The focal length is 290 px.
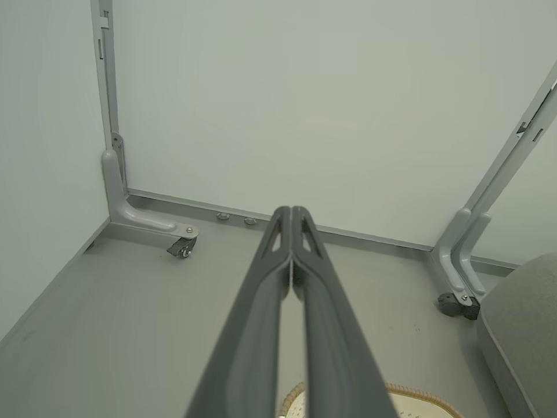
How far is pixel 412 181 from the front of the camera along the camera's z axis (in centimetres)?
71.8

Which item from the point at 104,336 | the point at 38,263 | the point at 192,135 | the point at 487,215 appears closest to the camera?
the point at 38,263

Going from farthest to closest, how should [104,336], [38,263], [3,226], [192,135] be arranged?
[192,135] > [104,336] > [38,263] > [3,226]

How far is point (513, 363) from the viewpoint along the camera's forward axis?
1.659 feet

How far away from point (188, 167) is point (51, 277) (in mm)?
354

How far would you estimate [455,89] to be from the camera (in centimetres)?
58.8

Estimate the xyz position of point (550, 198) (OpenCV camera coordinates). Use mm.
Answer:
(733, -28, 726)

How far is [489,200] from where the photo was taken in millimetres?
742

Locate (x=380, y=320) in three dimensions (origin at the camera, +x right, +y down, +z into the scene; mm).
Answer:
(242, 265, 674)

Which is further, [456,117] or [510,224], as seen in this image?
[510,224]

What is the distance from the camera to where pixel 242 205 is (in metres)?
0.770

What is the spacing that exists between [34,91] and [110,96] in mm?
254

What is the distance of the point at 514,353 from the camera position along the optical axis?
509mm

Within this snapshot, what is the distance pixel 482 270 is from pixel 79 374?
3.412 ft

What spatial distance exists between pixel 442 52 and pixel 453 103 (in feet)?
0.371

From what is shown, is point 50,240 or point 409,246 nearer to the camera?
point 50,240

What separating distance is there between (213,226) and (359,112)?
491 millimetres

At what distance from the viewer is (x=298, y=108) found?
0.617 m

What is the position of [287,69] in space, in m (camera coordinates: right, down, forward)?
(0.019, -0.286, 0.573)

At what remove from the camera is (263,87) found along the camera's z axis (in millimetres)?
594

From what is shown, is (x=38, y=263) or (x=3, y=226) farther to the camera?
(x=38, y=263)

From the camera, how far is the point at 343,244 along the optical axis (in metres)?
0.871

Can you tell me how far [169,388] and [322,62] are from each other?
66.0cm
